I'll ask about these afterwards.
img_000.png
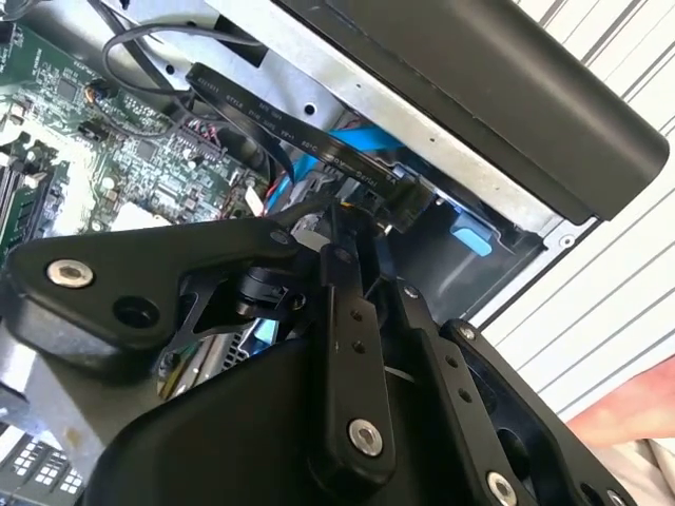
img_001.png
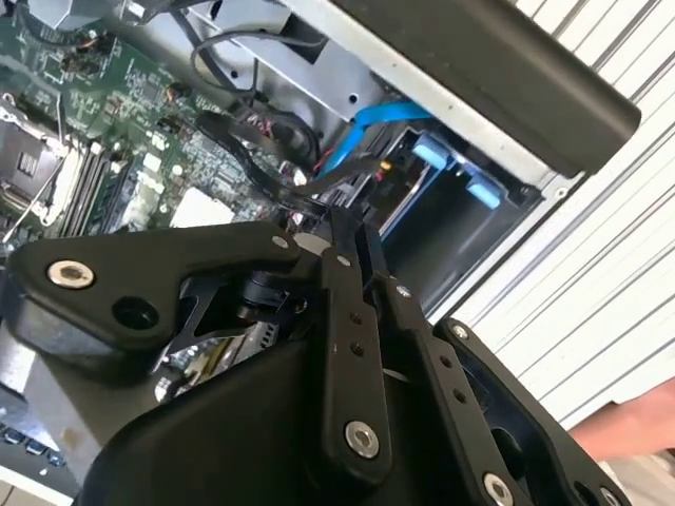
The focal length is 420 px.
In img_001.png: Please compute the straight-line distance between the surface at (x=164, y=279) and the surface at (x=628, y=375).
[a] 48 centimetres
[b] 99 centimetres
[a]
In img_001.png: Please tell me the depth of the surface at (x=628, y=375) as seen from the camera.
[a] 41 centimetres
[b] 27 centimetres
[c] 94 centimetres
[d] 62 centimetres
[a]
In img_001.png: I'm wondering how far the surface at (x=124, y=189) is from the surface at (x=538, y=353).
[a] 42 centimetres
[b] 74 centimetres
[a]
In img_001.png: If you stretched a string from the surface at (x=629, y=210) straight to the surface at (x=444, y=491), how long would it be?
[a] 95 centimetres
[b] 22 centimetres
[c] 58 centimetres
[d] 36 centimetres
[d]
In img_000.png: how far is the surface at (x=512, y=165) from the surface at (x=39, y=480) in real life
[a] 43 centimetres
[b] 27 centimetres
[a]
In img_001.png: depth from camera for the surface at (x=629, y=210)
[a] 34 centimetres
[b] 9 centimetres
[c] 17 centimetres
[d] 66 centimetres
[a]
